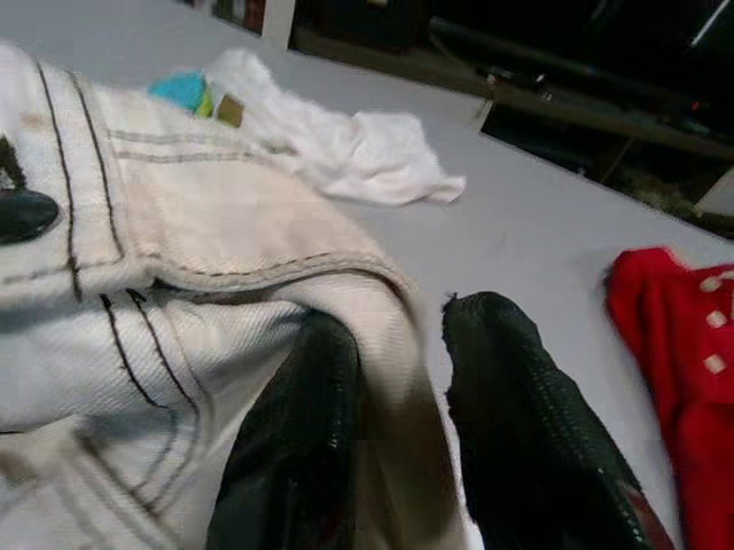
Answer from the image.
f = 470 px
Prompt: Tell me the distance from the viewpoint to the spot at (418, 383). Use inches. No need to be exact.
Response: 4 in

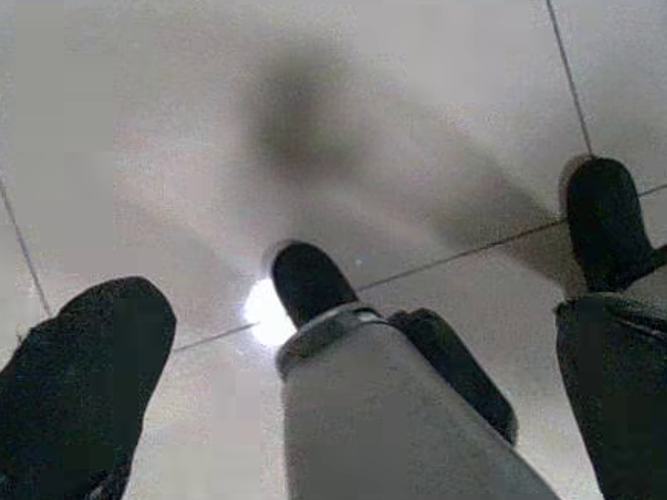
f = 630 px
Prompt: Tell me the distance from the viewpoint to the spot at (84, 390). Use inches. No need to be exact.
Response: 3 in

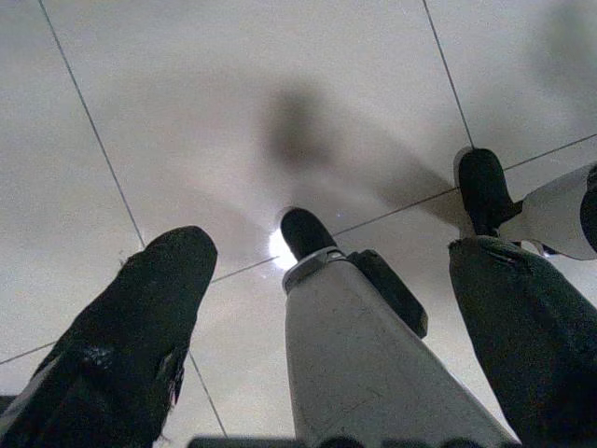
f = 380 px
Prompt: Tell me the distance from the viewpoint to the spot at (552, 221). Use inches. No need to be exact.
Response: 17 in

